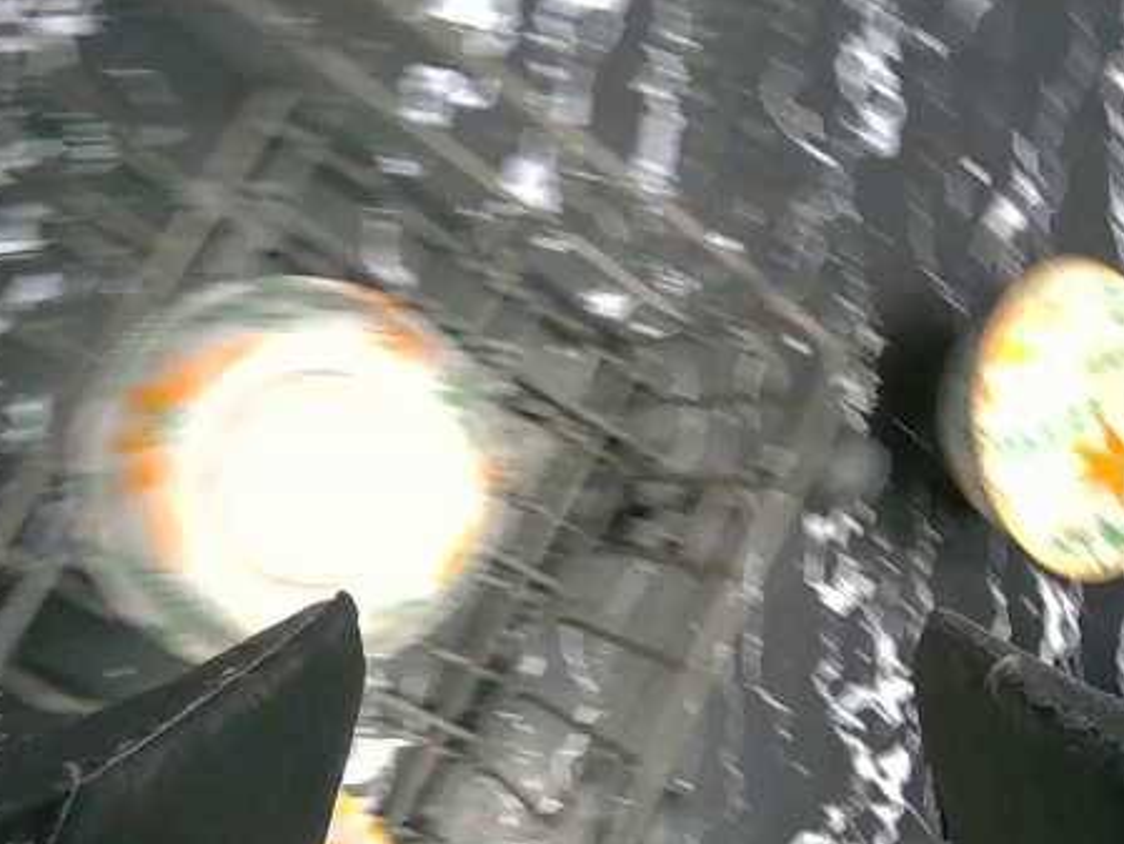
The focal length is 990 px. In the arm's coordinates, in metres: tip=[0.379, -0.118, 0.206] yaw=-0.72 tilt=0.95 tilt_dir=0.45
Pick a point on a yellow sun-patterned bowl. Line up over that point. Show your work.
Yellow sun-patterned bowl: pixel (1067, 424)
Spot straight below the gripper: (415, 561)
Error right in the picture ≈ 0.305 m
Error up in the picture ≈ 0.047 m
Picture right, in the arm's axes = (cos(yaw), sin(yaw)) = (cos(-0.72), sin(-0.72)) = (0.752, -0.659)
Picture up, in the arm's axes = (-sin(yaw), cos(yaw)) = (0.659, 0.752)
Move = error right × picture right + error up × picture up = 0.305 × (0.752, -0.659) + 0.047 × (0.659, 0.752) = (0.260, -0.166) m
Target = tip + move = (0.379, -0.118) + (0.260, -0.166) = (0.639, -0.284) m
Length of the move = √(0.260² + (-0.166)²) = 0.308 m
Lined up to begin with (within 0.02 m)? 0.308 ≥ 0.02, so no
